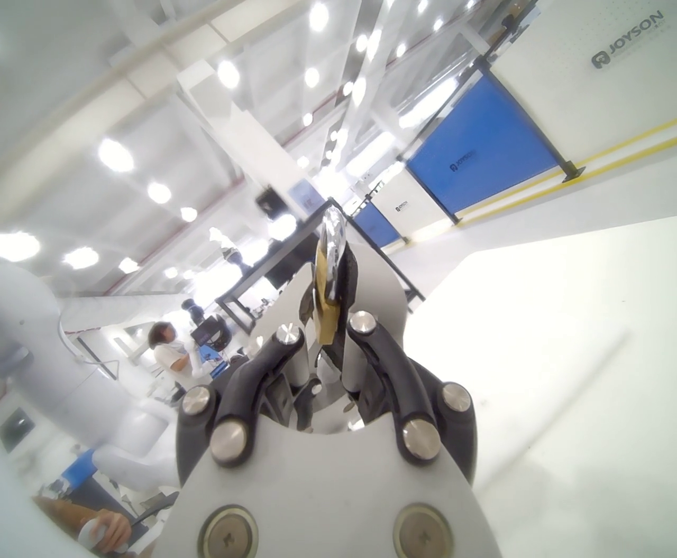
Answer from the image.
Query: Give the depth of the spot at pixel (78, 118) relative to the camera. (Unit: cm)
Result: 234.0
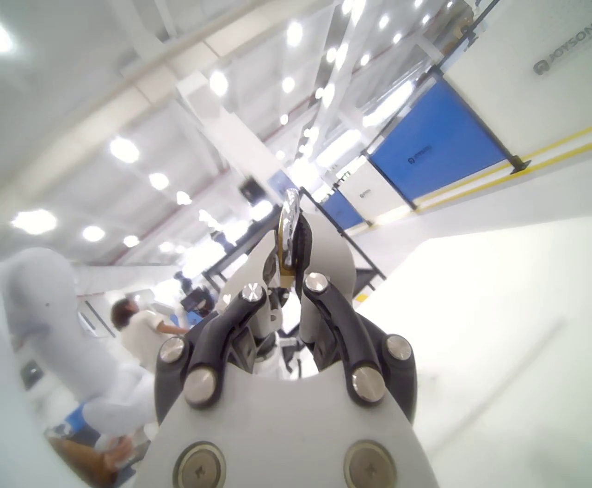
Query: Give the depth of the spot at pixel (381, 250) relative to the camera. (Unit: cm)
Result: 309.1
